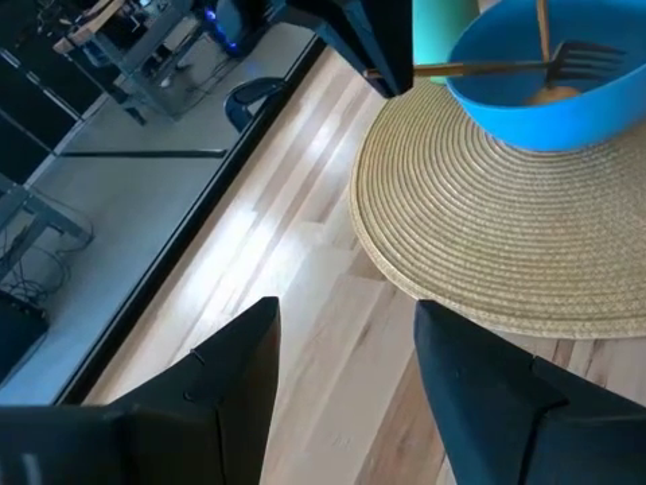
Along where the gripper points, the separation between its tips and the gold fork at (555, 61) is 24 centimetres.
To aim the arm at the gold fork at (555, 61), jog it 16 centimetres right and 7 centimetres up.
